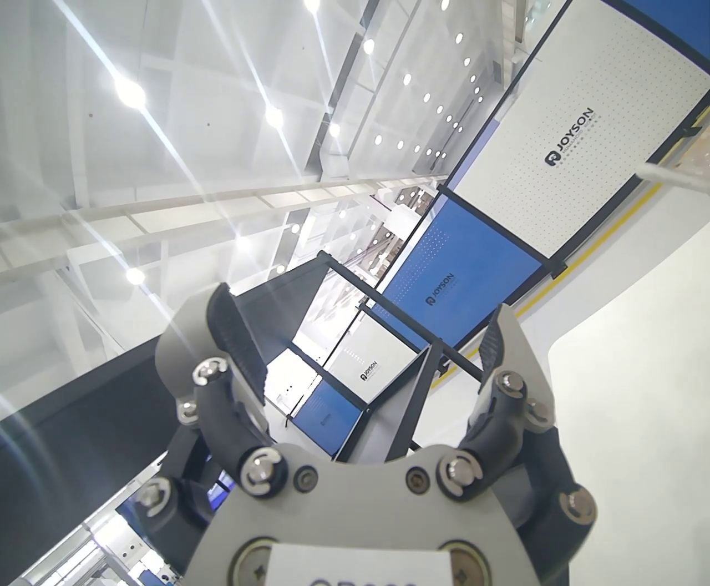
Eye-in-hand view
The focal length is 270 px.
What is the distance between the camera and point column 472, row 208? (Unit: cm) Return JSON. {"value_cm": 213.7}
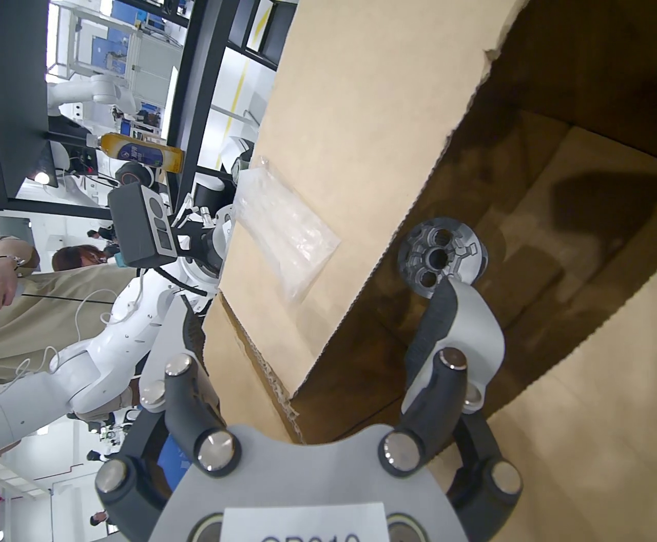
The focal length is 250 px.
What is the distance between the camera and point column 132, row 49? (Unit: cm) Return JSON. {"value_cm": 239.6}
